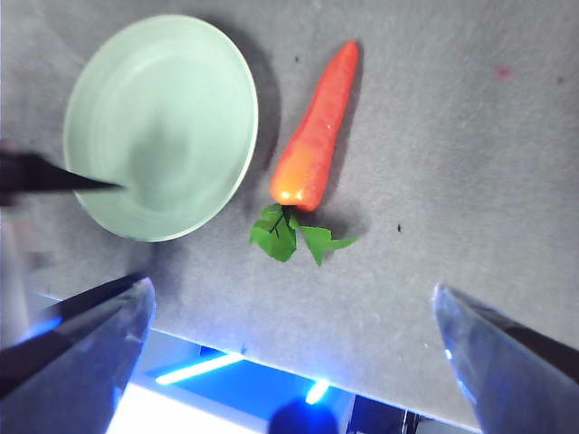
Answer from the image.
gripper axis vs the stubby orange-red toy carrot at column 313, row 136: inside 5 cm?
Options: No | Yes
Yes
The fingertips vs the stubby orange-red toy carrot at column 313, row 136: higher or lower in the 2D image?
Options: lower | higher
lower
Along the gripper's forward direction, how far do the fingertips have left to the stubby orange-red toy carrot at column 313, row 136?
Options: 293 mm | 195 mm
195 mm
